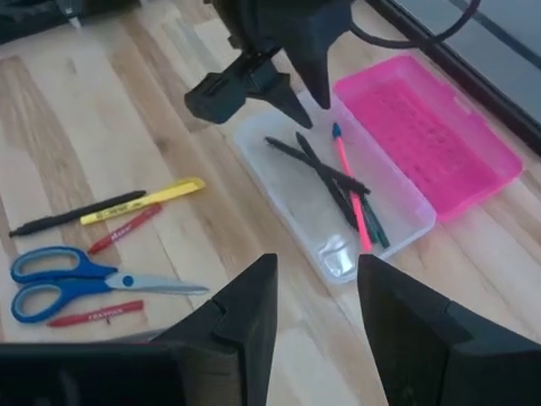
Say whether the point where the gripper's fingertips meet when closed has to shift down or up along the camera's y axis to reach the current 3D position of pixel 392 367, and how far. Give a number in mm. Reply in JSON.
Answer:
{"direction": "down", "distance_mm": 17}

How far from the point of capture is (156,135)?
0.46 metres

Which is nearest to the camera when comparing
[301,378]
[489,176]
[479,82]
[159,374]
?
[159,374]

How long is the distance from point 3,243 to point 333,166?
370mm

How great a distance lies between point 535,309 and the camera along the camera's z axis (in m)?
0.36

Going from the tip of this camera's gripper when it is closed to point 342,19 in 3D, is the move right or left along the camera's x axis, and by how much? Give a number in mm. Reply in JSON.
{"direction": "right", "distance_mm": 36}

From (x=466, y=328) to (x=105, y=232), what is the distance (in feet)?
1.31

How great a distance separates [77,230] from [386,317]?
0.40 m

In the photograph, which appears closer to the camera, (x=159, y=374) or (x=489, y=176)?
(x=159, y=374)

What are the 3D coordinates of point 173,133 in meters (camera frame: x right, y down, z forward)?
(-0.121, -0.086, 0.463)

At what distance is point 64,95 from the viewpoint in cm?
49.5

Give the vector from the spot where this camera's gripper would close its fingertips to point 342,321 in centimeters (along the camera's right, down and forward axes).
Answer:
(5.6, 9.7, 24.7)

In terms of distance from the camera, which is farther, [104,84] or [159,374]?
[104,84]

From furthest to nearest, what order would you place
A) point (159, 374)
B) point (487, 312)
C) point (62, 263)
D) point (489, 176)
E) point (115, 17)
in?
point (115, 17) → point (489, 176) → point (62, 263) → point (487, 312) → point (159, 374)

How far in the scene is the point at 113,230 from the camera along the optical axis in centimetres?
40.2

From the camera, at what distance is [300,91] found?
1.585 ft

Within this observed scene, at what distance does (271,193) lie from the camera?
0.42 meters

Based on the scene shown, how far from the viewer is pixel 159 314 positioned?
361mm

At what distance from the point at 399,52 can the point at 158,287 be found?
1.503 feet

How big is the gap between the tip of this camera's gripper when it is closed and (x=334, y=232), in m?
0.29

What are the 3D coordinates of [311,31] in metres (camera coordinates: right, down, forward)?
(0.028, -0.118, 0.251)

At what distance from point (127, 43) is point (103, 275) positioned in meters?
0.35

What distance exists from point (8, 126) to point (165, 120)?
0.20m

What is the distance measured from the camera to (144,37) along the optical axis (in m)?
0.55

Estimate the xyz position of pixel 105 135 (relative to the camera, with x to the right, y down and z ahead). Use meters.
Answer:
(-0.205, -0.083, 0.463)

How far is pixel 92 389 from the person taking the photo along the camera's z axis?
0.04 meters

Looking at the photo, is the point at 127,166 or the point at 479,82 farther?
the point at 479,82
